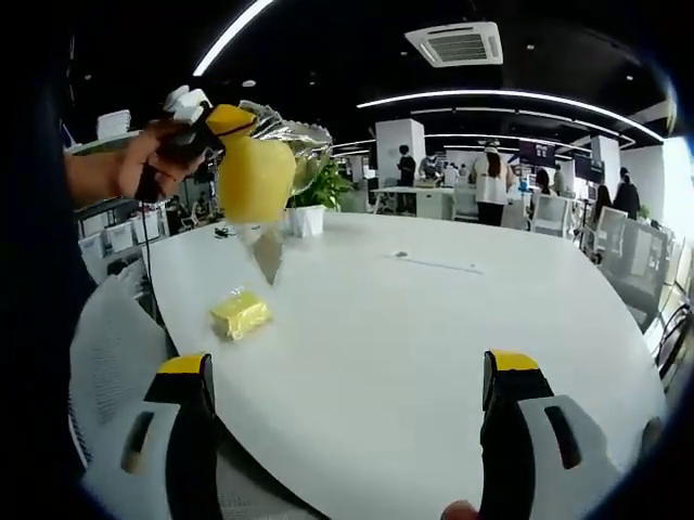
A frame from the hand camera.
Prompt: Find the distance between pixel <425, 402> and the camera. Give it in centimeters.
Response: 21.0 centimeters

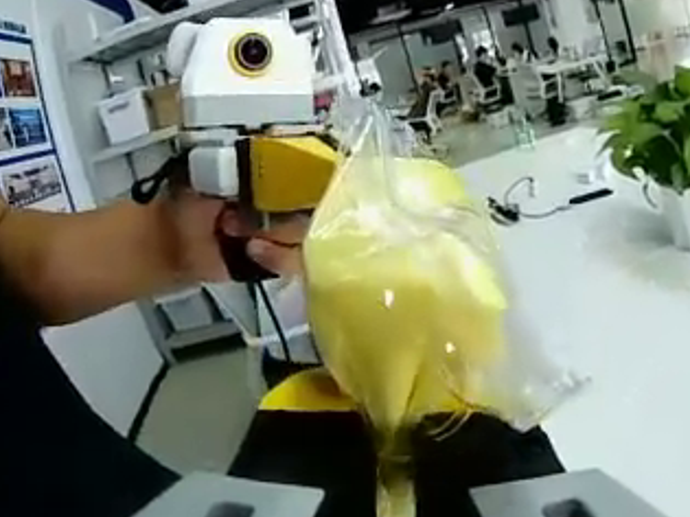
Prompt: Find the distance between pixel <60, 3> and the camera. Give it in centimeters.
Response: 200.4 centimeters

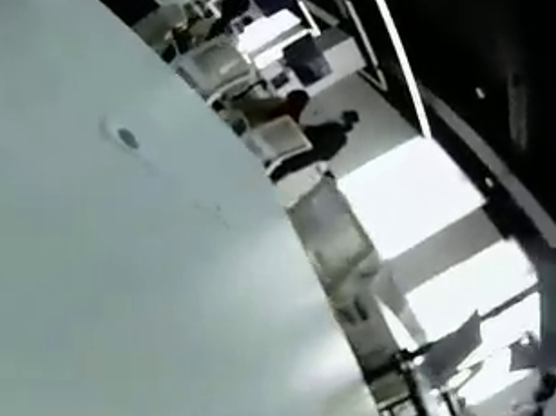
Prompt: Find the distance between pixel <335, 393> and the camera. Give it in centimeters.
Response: 61.2 centimeters

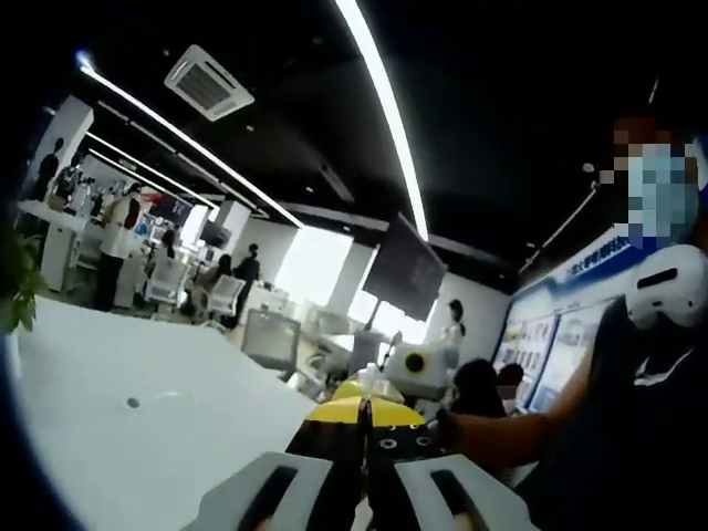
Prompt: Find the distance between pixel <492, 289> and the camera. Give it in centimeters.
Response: 415.0 centimeters

